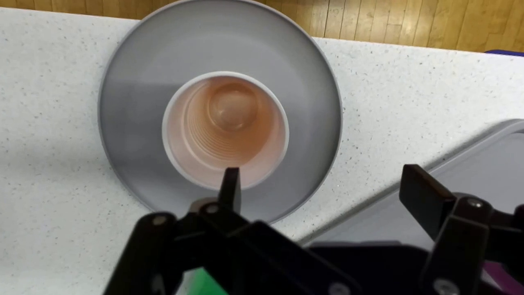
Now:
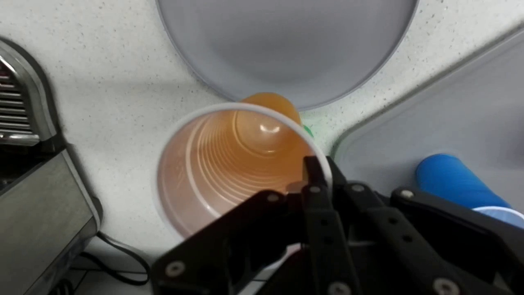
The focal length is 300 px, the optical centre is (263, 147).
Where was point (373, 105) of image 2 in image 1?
[303, 229]
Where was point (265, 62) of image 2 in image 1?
hidden
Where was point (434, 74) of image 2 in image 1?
[355, 206]
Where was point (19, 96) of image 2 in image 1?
out of view
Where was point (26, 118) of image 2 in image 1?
out of view
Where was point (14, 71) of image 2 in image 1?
out of view
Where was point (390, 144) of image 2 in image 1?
hidden
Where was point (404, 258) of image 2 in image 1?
on the gripper
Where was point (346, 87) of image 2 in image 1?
[278, 212]
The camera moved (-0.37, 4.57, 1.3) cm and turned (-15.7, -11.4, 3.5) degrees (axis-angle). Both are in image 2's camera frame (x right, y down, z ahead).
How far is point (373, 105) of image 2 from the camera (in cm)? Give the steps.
Same point in image 1: (303, 229)
Lens distortion: small
Without the rotation = (303, 229) rotated by (15.7, 11.4, -3.5) degrees = (367, 142)
Shift in y = 142 - 105 = 37 px
Pixels from centre = 142 - 147 = -5 px
Depth = (focal length * move down - pixels from centre * move ahead) / shift = (300 * 4.57 - (-5) * 1.3) / 37 = (1371 - (-6.5)) / 37 = 1377.5 / 37 = 37.2 cm
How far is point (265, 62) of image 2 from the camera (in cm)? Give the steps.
Same point in image 1: hidden, so can't triangulate
Depth by eye: about 35.1 cm
